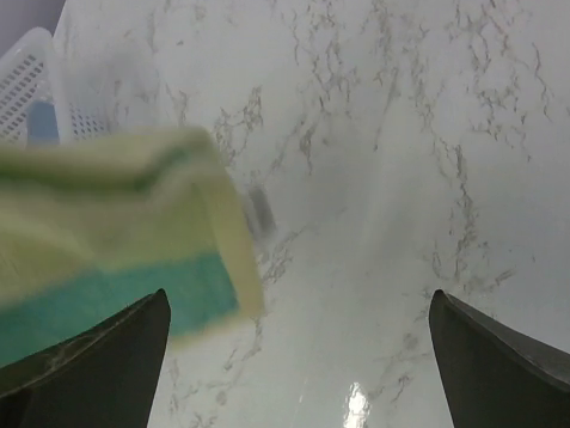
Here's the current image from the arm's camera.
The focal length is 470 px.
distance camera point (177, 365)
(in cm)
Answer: It's about 48 centimetres away.
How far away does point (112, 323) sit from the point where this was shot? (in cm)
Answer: Roughly 12 centimetres.
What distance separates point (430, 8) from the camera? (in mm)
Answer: Its depth is about 427 millimetres.
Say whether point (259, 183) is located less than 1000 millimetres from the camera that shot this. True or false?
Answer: True
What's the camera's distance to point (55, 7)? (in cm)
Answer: Depth: 81 centimetres.
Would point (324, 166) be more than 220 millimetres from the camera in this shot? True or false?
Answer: True
